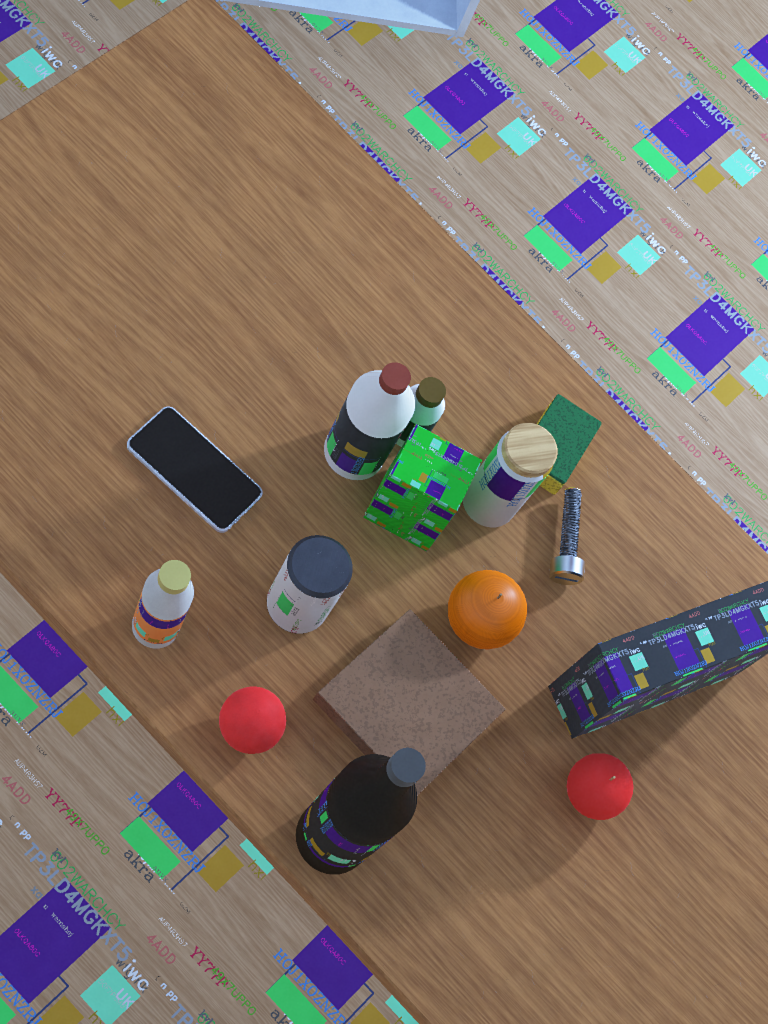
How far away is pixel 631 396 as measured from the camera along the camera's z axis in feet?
9.288

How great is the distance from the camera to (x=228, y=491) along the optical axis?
181.6 centimetres

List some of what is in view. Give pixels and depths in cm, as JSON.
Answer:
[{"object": "bottle", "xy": [360, 810], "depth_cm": 151.4}, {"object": "phone", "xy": [194, 469], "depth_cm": 181.6}]

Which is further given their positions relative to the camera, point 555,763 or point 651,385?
point 651,385

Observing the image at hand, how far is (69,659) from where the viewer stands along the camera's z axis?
8.005ft

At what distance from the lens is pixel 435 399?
180.8 cm

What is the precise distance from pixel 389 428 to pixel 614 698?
353mm

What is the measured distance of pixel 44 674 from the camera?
242.3 cm

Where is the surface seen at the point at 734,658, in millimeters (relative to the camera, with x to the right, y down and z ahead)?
(353, 148, 1729)

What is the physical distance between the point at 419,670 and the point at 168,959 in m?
0.775

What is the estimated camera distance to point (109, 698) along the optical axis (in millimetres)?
2433

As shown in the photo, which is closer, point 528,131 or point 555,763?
point 555,763

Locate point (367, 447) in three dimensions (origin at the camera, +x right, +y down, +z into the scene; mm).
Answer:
(-17, -67, 1788)

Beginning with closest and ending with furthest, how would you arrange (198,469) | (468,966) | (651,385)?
1. (468,966)
2. (198,469)
3. (651,385)

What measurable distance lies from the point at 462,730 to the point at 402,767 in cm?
32.4

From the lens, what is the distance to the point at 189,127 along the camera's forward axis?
6.507ft

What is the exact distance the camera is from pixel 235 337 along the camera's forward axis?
189.6cm

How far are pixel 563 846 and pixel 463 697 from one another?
0.184m
